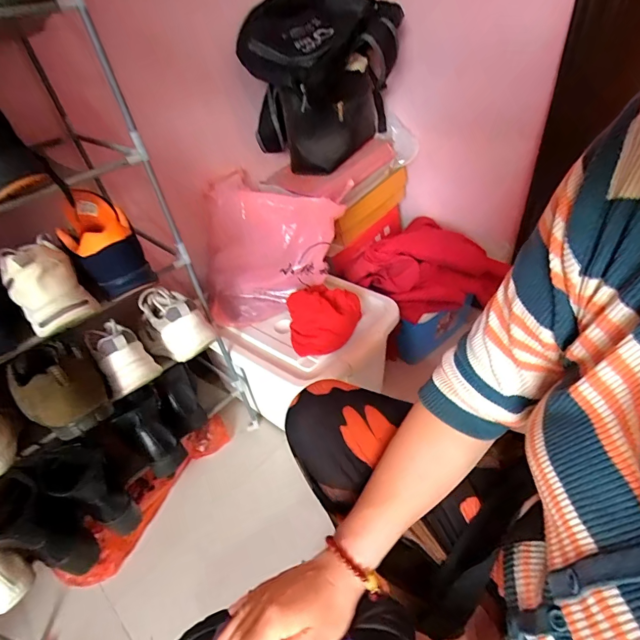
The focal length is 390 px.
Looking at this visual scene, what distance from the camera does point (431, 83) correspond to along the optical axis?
1.24 meters

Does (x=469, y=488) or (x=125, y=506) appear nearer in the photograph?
(x=469, y=488)

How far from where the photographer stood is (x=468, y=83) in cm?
132.8

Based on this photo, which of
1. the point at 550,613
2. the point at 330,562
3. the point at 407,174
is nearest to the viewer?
the point at 550,613

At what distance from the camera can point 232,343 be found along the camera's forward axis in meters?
0.85

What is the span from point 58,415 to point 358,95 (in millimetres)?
911

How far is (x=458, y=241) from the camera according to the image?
101.9 cm

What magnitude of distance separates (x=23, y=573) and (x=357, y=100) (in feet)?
3.67

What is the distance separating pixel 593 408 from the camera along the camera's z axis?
23.3 centimetres

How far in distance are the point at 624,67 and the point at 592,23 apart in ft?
0.36

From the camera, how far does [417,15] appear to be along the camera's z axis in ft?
3.62

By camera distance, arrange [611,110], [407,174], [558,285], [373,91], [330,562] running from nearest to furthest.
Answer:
[558,285] < [330,562] < [611,110] < [373,91] < [407,174]

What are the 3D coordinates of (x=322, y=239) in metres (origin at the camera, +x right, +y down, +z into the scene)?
(0.005, -0.166, 0.810)

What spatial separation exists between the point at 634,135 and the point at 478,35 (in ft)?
4.56

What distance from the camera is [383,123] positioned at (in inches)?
43.94

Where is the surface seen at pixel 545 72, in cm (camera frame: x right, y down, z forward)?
(81.4, -89.2, 142.2)

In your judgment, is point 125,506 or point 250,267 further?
point 250,267

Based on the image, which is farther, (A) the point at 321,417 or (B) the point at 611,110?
(B) the point at 611,110

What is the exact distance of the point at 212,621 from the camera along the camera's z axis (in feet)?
1.39

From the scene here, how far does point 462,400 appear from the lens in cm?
38.0

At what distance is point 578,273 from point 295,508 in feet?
2.58

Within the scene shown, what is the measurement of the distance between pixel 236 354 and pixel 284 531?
383 millimetres

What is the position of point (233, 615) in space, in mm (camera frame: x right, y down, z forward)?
(-88, 300, 401)
